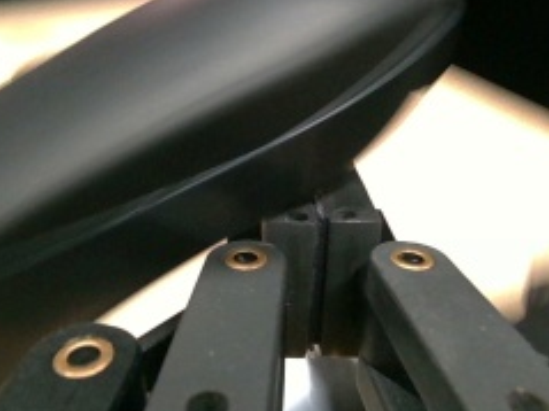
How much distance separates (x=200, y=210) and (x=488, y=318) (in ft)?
0.155

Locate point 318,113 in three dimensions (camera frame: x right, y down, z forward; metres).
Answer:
(0.008, -0.016, 0.087)

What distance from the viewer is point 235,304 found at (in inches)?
2.60

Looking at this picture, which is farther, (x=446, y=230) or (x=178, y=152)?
(x=446, y=230)

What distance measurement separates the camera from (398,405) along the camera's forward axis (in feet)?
0.234

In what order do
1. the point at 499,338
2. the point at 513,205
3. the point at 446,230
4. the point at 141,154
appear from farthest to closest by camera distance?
the point at 513,205, the point at 446,230, the point at 141,154, the point at 499,338

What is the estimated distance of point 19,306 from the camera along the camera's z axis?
82 mm

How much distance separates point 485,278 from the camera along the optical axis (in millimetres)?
231

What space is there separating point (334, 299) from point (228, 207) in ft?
0.079

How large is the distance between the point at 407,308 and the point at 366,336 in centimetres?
1.8

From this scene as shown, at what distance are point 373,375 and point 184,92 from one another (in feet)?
0.178

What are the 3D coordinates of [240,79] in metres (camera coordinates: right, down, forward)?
(-0.006, -0.021, 0.082)

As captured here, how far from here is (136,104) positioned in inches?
3.25

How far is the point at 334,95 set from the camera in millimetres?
88

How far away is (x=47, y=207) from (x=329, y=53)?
2.08 inches

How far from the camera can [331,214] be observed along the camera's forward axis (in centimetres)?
8.4

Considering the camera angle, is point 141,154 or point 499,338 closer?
point 499,338

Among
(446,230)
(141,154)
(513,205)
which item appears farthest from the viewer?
(513,205)

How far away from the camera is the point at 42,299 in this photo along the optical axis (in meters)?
0.083

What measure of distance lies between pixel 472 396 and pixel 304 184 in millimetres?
49

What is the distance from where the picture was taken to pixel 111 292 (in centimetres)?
8.8

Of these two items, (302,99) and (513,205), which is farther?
(513,205)

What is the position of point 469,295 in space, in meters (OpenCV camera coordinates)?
(0.026, 0.012, 0.067)
